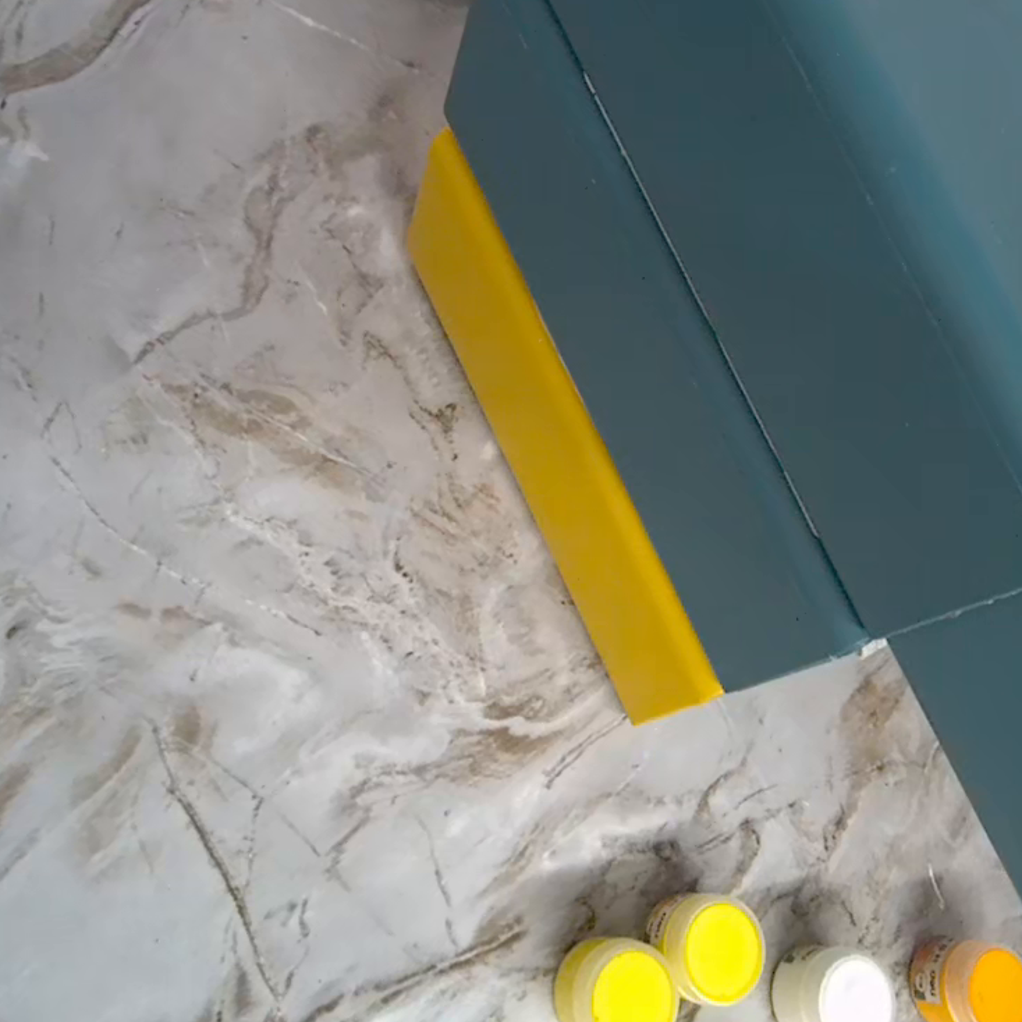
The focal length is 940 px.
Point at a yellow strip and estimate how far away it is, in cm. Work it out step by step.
Location: (577, 496)
Opposite edges: (426, 178), (677, 709)
Span in pixels = sqrt((677 - 426)^2 + (709 - 178)^2) = 587 px
True span ≈ 19.6 cm
Distance = focal length * true span / span in pixels = 940 * 19.6 / 587 = 31.4 cm
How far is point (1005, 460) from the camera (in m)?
0.173
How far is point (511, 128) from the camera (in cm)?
27.3
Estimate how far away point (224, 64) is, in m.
0.375
